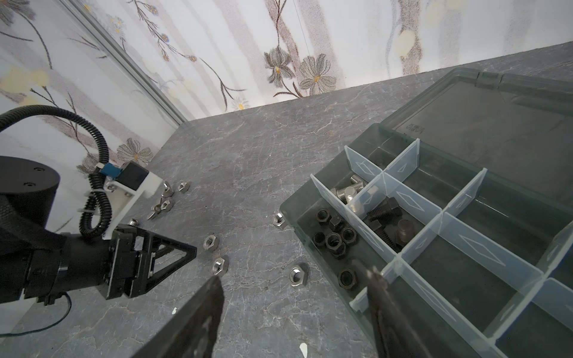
### What's the camera depth reading for the dark grey organizer box at pixel (x=482, y=285) in centimeters? Return JSON.
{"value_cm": 19.4}

### How far off is the black nut at pixel (x=323, y=214) from the hand's fingertips in centimeters? Return JSON.
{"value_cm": 21.3}

### How far does the TCP still need to travel forward to reach the level of the silver nut at pixel (x=297, y=275) in centimeters? Return JSON.
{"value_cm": 12.4}

### how far sideways is the silver nut at pixel (x=297, y=275) from the tool tip
Answer in centimeters. Return JSON. Count right as positive.
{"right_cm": 0.7}

